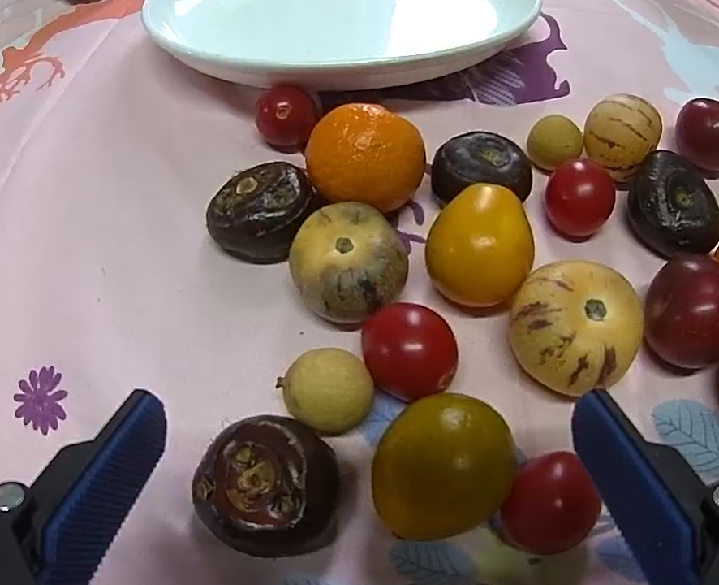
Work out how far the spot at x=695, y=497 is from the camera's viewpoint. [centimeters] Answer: The camera is 6.6 centimeters from the spot at x=695, y=497.
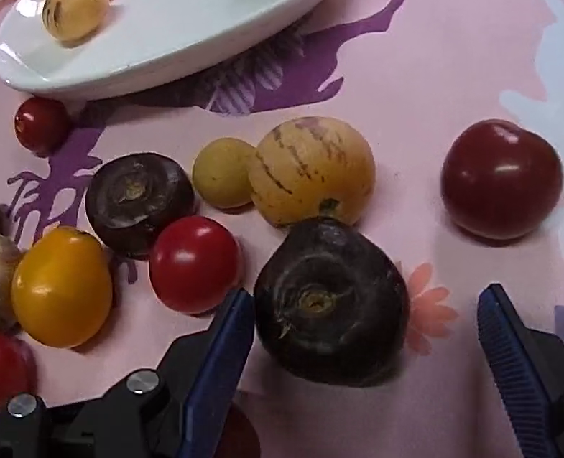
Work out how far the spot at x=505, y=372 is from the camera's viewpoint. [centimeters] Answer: The camera is 9.2 centimeters from the spot at x=505, y=372.
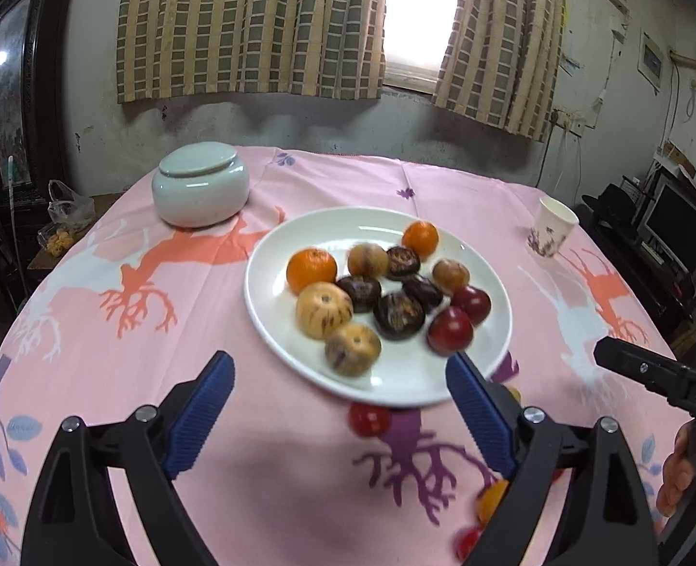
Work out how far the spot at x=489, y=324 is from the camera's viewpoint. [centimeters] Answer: The camera is 26.3 centimeters from the spot at x=489, y=324.
